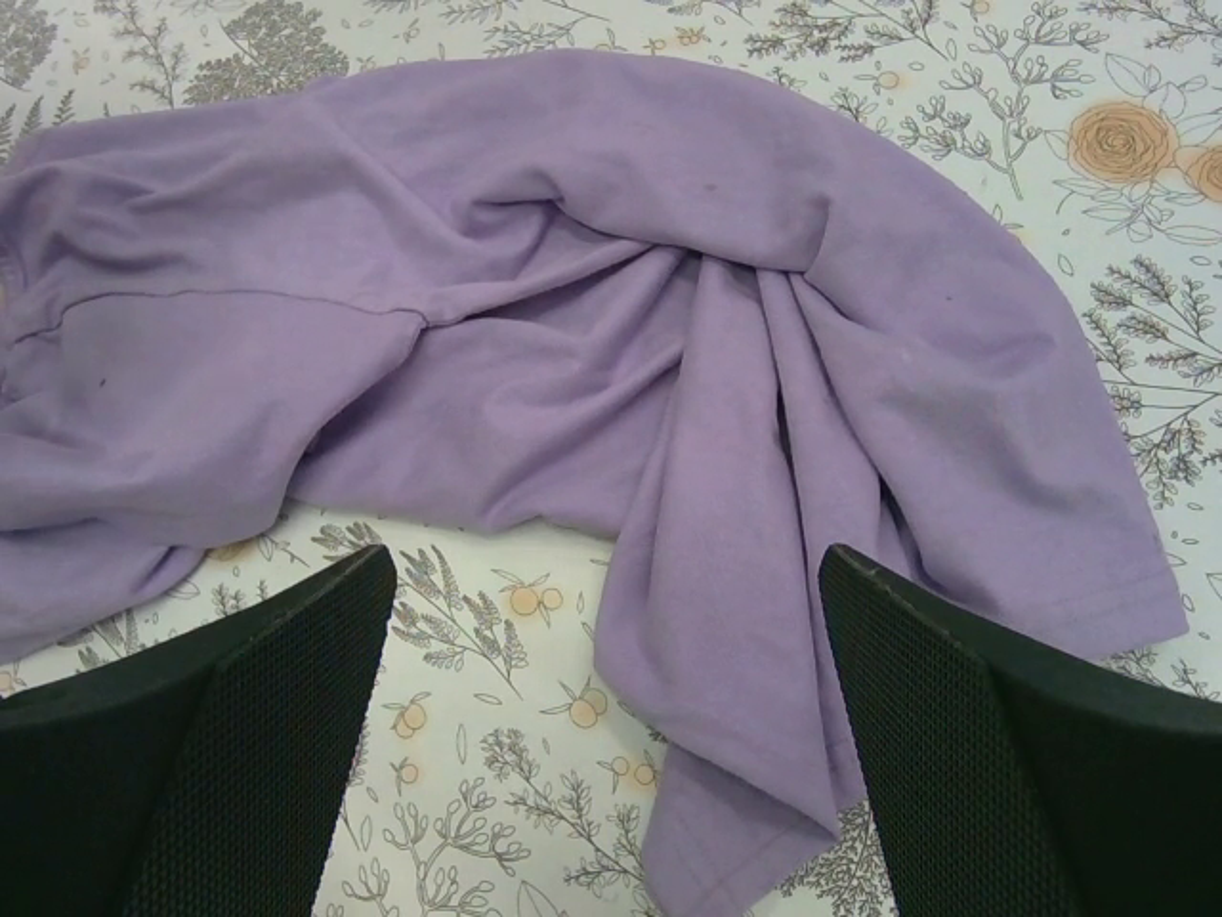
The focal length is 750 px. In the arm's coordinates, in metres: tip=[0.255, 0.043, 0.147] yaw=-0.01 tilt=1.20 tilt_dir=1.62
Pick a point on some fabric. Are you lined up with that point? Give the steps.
Fabric: at (642, 300)
Going straight down, the gripper lands at: (661, 627)
Gap right in the image ≈ -0.006 m
Gap up in the image ≈ 0.132 m
Image right, in the arm's axes = (cos(yaw), sin(yaw)) = (cos(-0.01), sin(-0.01)) = (1.000, -0.010)
Image up, in the arm's axes = (-sin(yaw), cos(yaw)) = (0.010, 1.000)
Move = gap right × image right + gap up × image up = -0.006 × (1.000, -0.010) + 0.132 × (0.010, 1.000) = (-0.005, 0.132) m
New position = tip + move = (0.255, 0.043) + (-0.005, 0.132) = (0.250, 0.175) m
Distance to move = √((-0.005)² + 0.132²) = 0.132 m
Lined up (within 0.02 m)? 0.132 ≥ 0.02, so no
